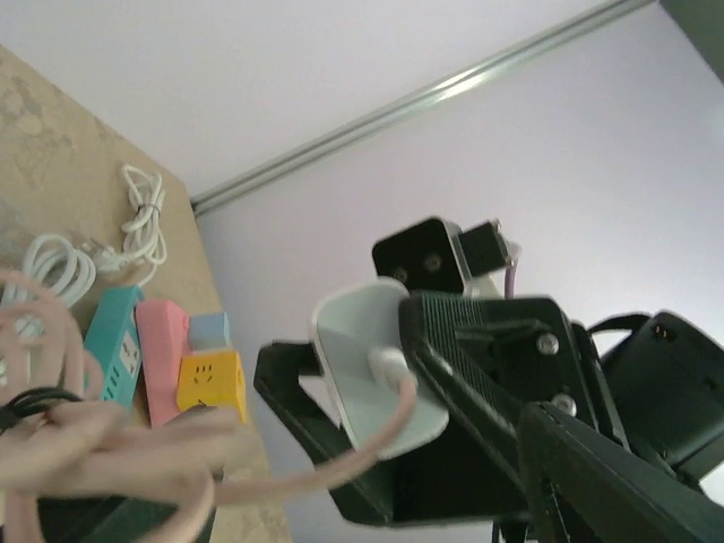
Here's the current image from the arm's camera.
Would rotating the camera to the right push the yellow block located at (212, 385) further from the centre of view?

yes

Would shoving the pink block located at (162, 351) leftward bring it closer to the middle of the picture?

no

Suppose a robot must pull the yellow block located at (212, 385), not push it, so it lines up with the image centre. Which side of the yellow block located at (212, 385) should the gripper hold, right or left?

right

